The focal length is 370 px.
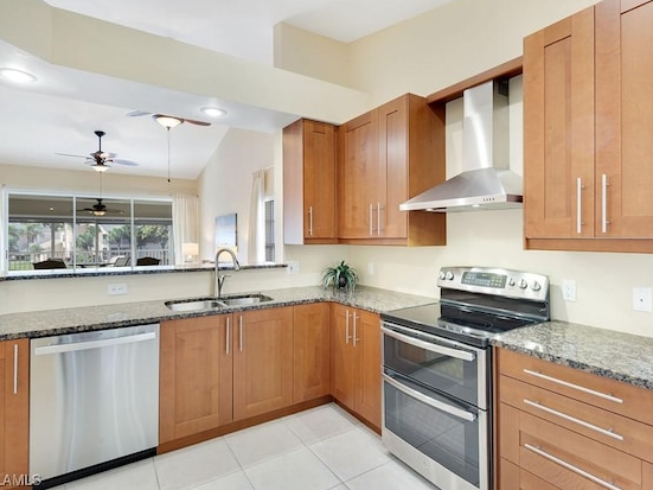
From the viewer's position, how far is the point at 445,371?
192 centimetres

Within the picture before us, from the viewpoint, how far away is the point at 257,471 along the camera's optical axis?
223 centimetres

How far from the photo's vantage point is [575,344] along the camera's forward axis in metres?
1.61

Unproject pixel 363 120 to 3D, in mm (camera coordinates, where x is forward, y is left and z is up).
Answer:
(2983, -302, 1017)

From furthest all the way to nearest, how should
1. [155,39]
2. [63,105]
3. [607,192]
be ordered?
[63,105] → [155,39] → [607,192]

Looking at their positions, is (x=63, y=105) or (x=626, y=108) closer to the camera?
(x=626, y=108)

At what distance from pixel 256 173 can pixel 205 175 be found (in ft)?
10.8

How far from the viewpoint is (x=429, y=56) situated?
9.21 ft

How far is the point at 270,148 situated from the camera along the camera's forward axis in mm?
5255

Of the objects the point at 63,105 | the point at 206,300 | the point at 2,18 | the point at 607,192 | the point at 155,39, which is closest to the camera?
the point at 607,192

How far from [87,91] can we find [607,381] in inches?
129

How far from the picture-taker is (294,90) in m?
2.97

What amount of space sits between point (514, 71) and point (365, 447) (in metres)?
2.51

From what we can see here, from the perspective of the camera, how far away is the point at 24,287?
7.92 feet

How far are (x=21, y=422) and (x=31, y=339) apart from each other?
43cm

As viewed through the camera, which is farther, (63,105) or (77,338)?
(63,105)

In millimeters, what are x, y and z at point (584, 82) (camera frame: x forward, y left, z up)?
(1601, -1158, 728)

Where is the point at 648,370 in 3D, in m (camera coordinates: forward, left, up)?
(1.30, -1.17, -0.46)

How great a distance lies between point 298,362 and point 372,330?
71 cm

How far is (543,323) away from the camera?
1995mm

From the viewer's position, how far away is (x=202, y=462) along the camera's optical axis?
233 centimetres

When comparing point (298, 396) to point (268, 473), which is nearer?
point (268, 473)

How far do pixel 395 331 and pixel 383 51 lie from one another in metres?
2.46
